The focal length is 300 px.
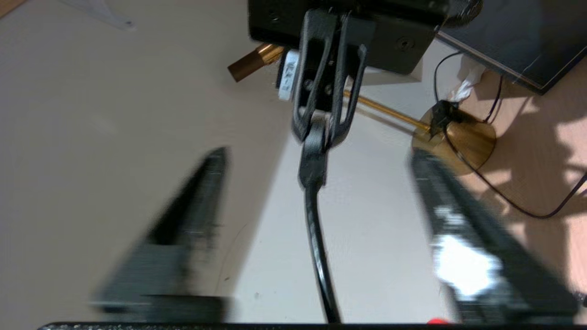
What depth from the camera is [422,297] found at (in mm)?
498

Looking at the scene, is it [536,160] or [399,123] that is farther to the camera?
[399,123]

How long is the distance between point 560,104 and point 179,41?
26.08 inches

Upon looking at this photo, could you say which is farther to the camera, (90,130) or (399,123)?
(399,123)

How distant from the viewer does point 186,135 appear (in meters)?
0.480

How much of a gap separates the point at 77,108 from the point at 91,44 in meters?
0.132

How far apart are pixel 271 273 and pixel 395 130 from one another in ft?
1.383

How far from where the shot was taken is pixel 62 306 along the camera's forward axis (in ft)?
1.108

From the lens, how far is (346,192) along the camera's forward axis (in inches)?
21.38

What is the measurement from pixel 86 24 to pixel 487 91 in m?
0.797

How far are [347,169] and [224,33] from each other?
372mm

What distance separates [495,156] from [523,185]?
0.313 feet

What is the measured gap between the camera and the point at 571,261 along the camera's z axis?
0.373 metres

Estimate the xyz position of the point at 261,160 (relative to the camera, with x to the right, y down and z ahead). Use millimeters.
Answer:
(-54, -12, 508)

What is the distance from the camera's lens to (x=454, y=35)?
0.472m

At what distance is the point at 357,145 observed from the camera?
1.993 feet

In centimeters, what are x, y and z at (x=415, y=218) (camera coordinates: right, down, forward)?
(23.5, 9.9, 56.9)

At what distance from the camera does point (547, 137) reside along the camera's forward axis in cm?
47.0

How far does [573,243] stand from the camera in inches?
14.95

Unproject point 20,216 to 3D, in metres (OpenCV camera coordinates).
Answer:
(-0.332, 0.060, 0.362)

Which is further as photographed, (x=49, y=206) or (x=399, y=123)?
(x=399, y=123)
